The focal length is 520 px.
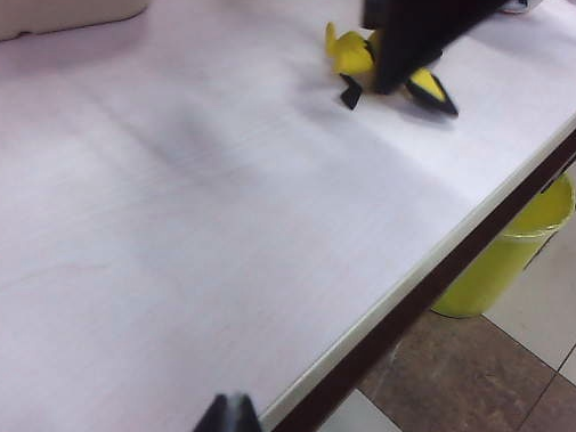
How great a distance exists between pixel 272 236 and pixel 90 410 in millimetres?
89

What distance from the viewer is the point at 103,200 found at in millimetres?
215

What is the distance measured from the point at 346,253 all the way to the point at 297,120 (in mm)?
82

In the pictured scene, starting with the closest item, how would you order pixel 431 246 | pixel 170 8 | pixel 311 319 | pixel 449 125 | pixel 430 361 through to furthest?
pixel 311 319, pixel 431 246, pixel 449 125, pixel 170 8, pixel 430 361

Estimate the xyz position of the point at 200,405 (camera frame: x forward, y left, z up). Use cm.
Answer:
(16.5, 2.8, -6.0)

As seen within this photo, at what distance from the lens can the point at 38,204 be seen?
0.211m

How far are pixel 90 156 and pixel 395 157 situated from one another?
0.456ft

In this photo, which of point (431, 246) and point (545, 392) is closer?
point (431, 246)

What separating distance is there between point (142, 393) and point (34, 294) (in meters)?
0.056

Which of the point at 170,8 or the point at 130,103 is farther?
the point at 170,8

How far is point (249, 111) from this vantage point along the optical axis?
10.15 inches

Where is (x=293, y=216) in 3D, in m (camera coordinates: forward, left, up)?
(0.217, -0.002, 0.000)

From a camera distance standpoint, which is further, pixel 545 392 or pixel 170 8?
pixel 545 392

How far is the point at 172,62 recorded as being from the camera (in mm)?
280

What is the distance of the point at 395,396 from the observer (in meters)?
0.925

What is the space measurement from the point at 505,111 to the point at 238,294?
17.7 cm

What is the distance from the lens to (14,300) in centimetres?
18.3

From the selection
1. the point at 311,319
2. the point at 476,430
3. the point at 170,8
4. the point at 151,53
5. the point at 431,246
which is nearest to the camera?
the point at 311,319

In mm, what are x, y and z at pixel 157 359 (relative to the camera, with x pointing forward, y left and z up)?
(174, 43, -48)

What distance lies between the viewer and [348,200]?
0.225 metres

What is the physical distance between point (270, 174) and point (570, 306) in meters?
1.043

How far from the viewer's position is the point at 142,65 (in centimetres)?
27.6

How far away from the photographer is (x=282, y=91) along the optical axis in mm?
270
